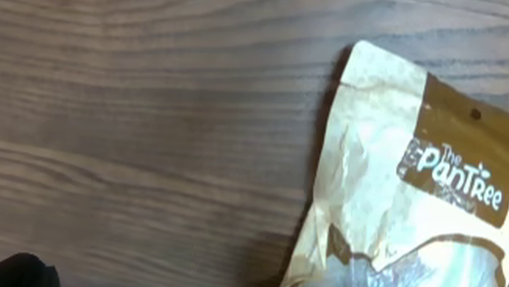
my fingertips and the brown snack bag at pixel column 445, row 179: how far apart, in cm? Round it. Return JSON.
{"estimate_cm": 18}
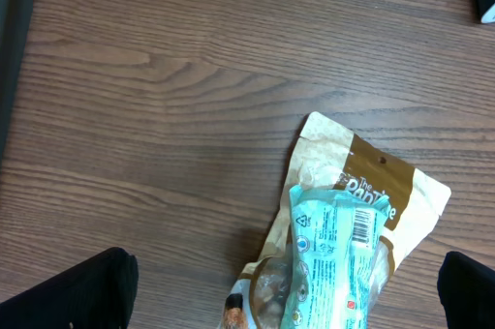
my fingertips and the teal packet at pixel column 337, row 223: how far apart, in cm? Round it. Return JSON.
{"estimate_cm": 16}
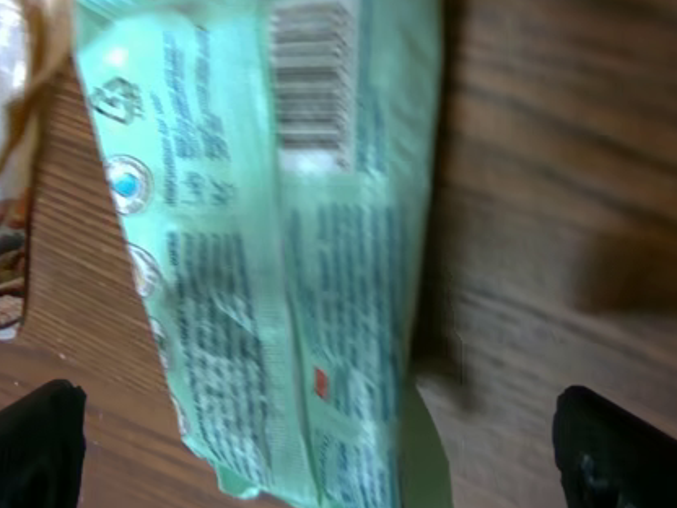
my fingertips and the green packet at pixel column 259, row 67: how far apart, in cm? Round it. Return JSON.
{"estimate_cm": 6}
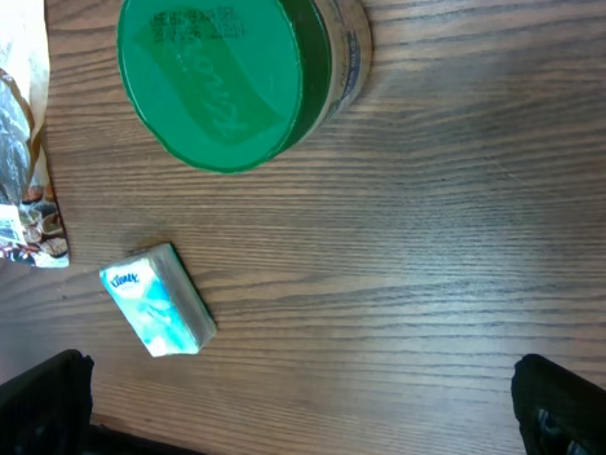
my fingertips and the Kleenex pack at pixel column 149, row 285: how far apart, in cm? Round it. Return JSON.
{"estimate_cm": 20}
